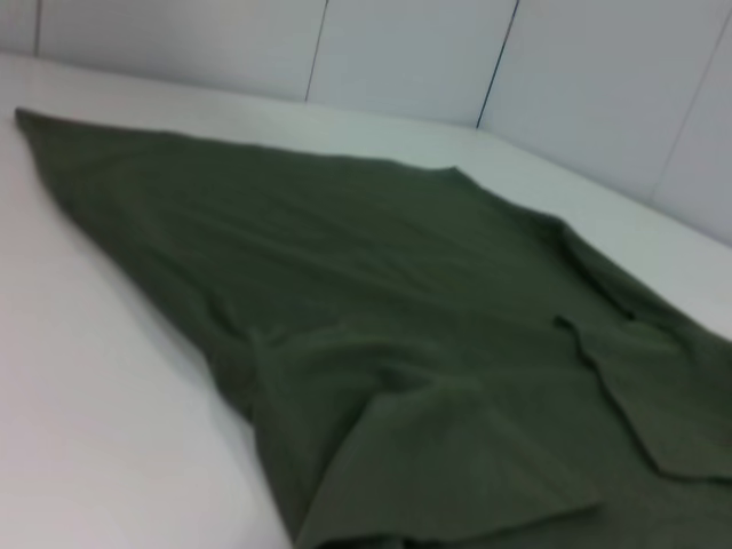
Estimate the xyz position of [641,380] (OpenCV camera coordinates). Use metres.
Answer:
(0.187, 0.067, 0.466)

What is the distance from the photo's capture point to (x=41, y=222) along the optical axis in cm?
46.5

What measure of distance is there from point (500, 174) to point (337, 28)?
1.152ft

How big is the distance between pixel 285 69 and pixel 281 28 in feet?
0.197

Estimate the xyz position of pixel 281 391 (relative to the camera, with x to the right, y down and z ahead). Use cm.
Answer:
(-3.8, 5.6, 34.7)

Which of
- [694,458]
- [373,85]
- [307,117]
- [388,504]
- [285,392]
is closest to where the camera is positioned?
[388,504]

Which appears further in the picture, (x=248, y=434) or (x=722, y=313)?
(x=722, y=313)

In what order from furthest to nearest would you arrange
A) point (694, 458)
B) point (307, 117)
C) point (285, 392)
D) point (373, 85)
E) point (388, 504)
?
point (373, 85), point (307, 117), point (694, 458), point (285, 392), point (388, 504)

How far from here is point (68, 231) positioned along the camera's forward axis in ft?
1.521

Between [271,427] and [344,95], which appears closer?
[271,427]

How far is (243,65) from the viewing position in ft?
3.431

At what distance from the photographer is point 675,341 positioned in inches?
20.95

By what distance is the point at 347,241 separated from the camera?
58.0 cm

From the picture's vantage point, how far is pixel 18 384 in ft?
1.007

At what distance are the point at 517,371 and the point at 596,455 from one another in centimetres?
7.6

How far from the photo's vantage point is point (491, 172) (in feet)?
3.332

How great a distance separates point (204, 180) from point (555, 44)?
0.826m

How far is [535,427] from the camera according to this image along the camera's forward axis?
15.10 inches

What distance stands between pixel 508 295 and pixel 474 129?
835 mm

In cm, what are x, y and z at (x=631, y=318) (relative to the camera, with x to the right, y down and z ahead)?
(22.3, 3.2, 57.2)

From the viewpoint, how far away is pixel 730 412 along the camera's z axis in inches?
18.07

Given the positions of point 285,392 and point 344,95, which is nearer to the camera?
point 285,392

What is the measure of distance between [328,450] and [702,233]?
2.894 feet
